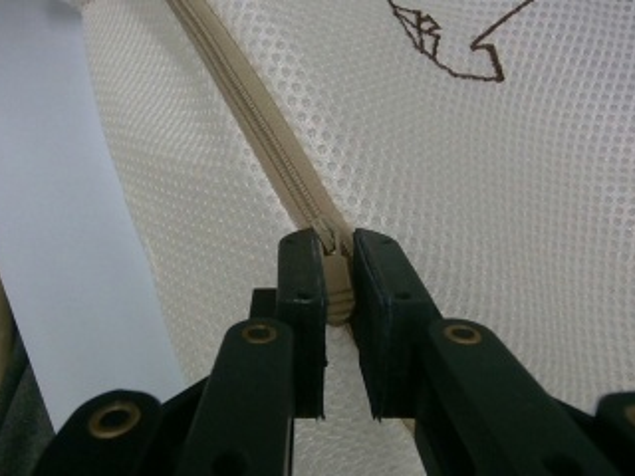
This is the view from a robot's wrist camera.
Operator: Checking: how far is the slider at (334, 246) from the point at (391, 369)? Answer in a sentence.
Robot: The Euclidean distance from the slider at (334, 246) to the point at (391, 369) measures 1.3 inches.
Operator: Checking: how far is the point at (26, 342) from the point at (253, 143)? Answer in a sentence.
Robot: The Euclidean distance from the point at (26, 342) to the point at (253, 143) measures 4.8 inches.
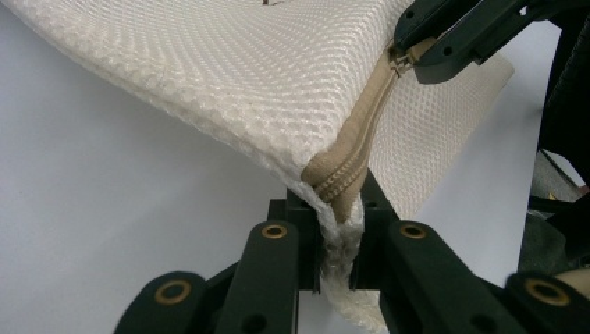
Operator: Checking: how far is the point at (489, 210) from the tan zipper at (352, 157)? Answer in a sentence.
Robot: The Euclidean distance from the point at (489, 210) to the tan zipper at (352, 157) measures 6.1 inches.
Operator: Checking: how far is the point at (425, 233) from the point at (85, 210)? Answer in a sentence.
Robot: The Euclidean distance from the point at (425, 233) to the point at (85, 210) measures 4.5 inches.
